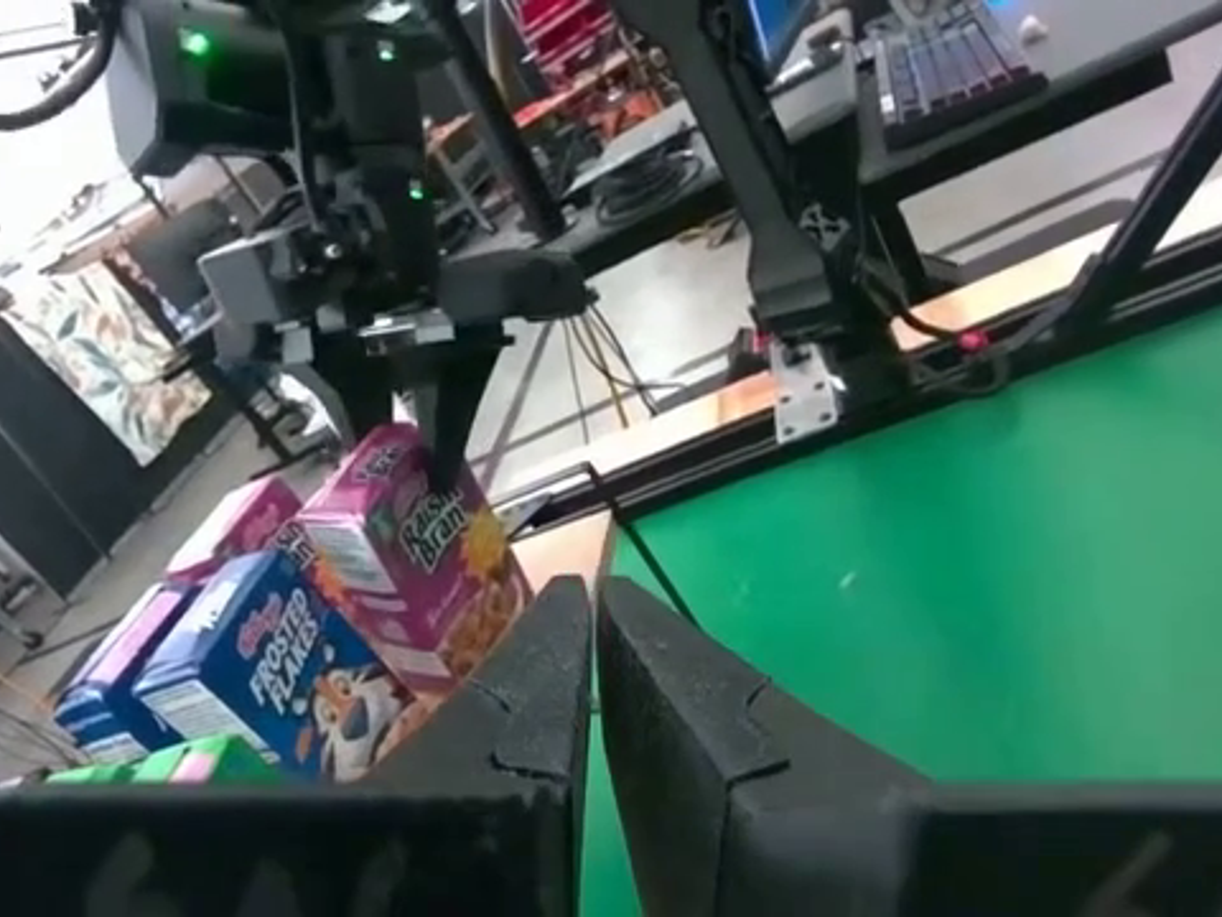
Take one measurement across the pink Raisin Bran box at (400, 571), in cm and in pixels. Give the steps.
Real size ≈ 8.6 cm
Endpoints: (352, 620), (480, 492)
Size in pixels = √((480 − 352)² + (620 − 492)²) = 181 px
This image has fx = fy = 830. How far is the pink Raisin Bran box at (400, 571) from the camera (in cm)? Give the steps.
Distance from the camera = focal length × real size / size in pixels = 830 × 8.6 / 181 = 39.4 cm
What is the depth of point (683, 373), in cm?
285.8
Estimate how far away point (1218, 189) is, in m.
0.64
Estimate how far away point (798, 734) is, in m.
0.06
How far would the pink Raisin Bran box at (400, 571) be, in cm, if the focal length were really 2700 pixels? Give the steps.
Distance from the camera = focal length × real size / size in pixels = 2700 × 8.6 / 181 = 128.3 cm
